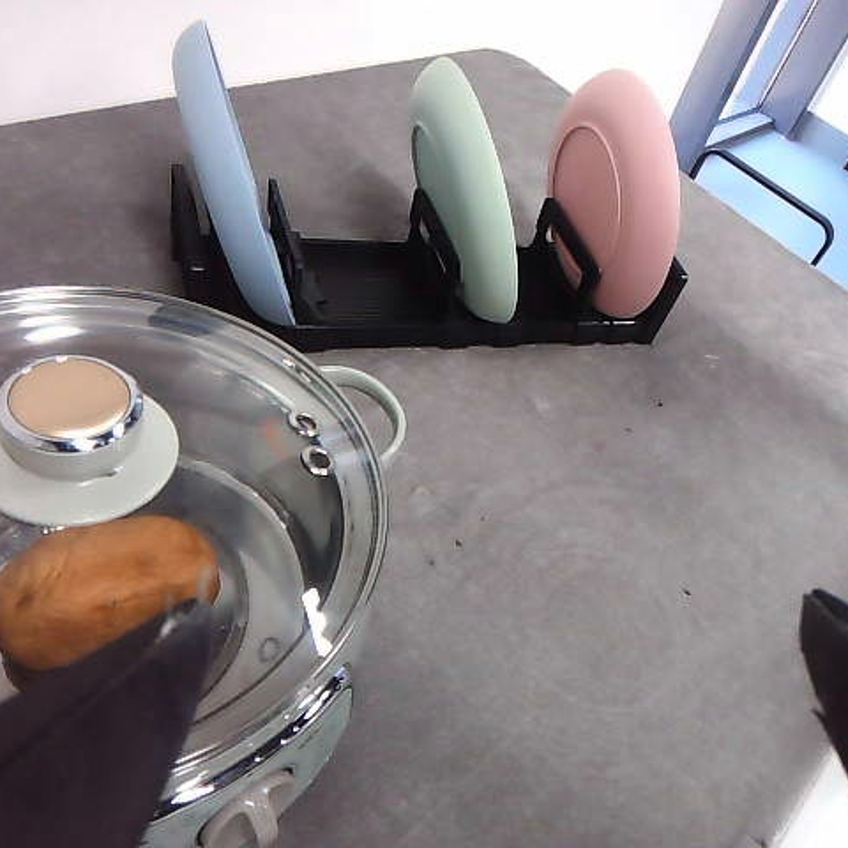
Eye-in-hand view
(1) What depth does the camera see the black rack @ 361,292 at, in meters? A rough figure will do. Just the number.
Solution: 0.68
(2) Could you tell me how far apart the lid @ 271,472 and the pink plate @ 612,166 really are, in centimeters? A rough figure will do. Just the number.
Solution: 36
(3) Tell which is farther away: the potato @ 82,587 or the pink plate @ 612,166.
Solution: pink plate
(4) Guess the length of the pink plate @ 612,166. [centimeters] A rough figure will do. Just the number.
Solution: 17
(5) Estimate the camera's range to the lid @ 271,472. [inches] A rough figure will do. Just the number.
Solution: 18
